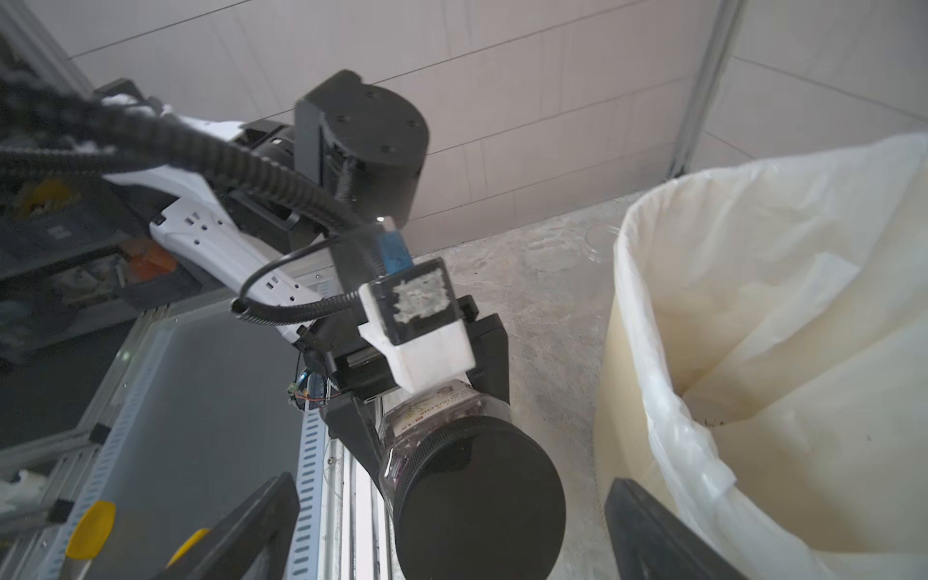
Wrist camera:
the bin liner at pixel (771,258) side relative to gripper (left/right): right
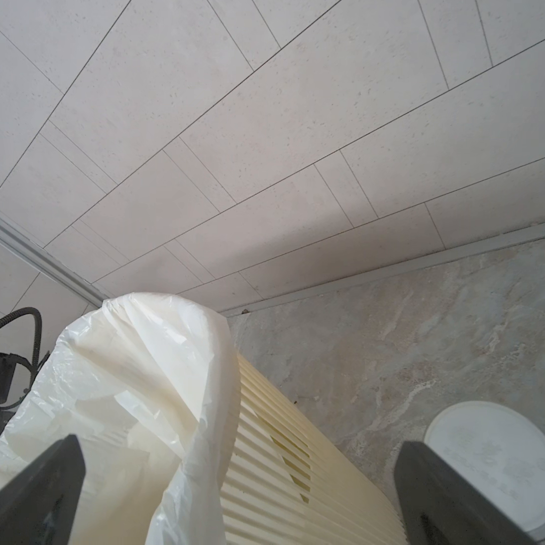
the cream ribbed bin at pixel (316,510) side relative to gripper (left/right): right
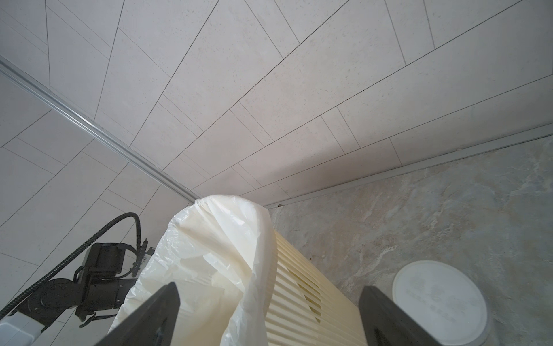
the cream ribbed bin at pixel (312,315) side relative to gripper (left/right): right
